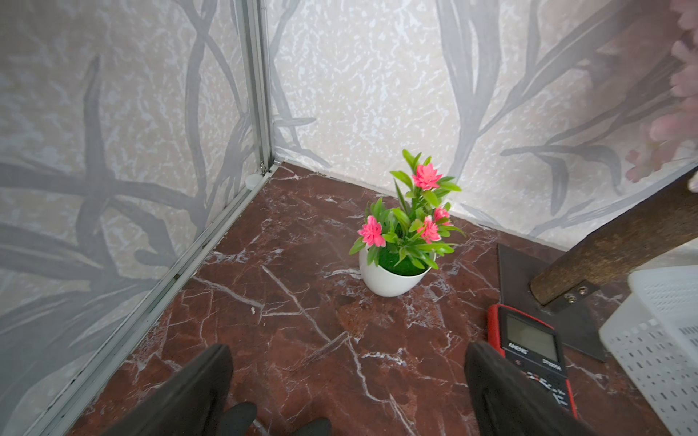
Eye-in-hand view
(1) which direction does the small potted plant need to be dragged to reach the red-cased multimeter, right or left?
Solution: right
(2) When the small potted plant is moved to the red-cased multimeter, is the motion up or down in the image?
Solution: down
(3) With a forward move of 10 inches, do the fingertips end up beyond where they'd be level with the small potted plant? (Y/N)
Solution: Y
